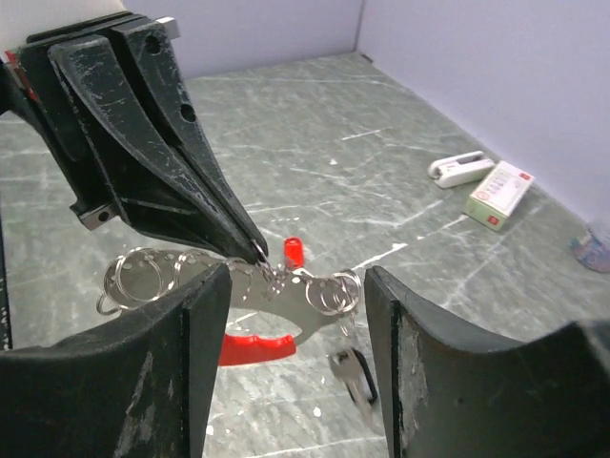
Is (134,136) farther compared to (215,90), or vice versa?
(215,90)

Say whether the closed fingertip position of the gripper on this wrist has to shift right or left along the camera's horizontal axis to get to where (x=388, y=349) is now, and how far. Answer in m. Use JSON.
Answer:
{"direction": "right", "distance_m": 0.022}

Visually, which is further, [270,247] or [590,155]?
[590,155]

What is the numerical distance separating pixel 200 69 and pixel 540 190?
0.651 meters

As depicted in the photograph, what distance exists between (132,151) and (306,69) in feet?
2.252

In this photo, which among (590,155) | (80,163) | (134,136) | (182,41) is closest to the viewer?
(134,136)

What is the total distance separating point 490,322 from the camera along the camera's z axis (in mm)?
419

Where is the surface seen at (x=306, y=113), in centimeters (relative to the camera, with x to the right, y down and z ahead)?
(-1.0, -20.2, 66.9)

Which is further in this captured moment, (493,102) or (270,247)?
(493,102)

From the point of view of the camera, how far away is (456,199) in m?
0.554

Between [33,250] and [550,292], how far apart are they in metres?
0.613

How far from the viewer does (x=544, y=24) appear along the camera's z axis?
533 millimetres

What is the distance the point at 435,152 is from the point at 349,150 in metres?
0.148

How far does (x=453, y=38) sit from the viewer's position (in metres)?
0.669

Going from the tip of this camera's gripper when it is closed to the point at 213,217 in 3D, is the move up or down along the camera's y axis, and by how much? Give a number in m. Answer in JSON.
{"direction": "up", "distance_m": 0.021}

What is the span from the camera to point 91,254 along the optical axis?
1.396ft

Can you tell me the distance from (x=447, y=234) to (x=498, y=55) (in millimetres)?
331

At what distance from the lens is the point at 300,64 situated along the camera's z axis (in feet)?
2.615

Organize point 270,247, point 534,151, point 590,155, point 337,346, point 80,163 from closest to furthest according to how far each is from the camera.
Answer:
point 80,163 → point 337,346 → point 270,247 → point 590,155 → point 534,151

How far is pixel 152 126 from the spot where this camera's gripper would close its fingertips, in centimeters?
9.8

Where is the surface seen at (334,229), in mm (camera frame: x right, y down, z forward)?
(29, 4, 490)

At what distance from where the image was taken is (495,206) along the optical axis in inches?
19.70

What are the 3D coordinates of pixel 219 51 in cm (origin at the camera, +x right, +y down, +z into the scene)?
(-18.1, -34.2, 72.8)

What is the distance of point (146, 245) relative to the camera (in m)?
0.441

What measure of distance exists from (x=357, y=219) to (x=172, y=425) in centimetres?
43.7

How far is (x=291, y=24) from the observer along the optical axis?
30.36 inches

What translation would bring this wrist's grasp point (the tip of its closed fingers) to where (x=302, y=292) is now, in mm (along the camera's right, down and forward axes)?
(-2, 17, 45)
